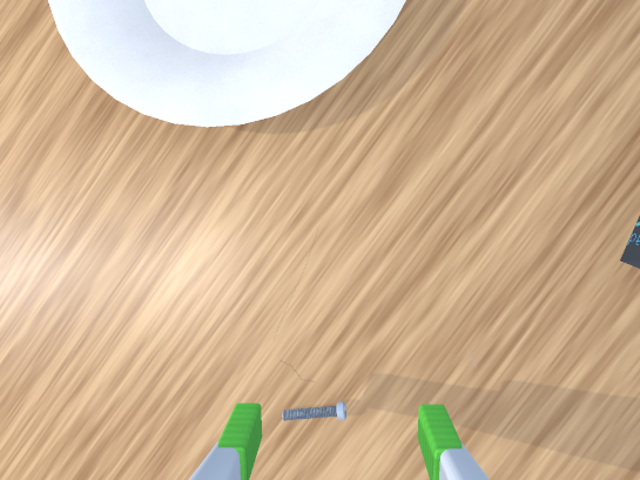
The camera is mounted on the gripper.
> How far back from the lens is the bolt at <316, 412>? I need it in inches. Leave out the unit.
5.2
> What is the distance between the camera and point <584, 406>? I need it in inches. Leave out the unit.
4.7
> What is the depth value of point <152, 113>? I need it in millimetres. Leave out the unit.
137
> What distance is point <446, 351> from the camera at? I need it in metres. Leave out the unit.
0.128
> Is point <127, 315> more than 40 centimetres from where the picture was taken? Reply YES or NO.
NO.
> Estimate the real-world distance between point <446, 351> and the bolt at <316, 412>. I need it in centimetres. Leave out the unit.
5.4
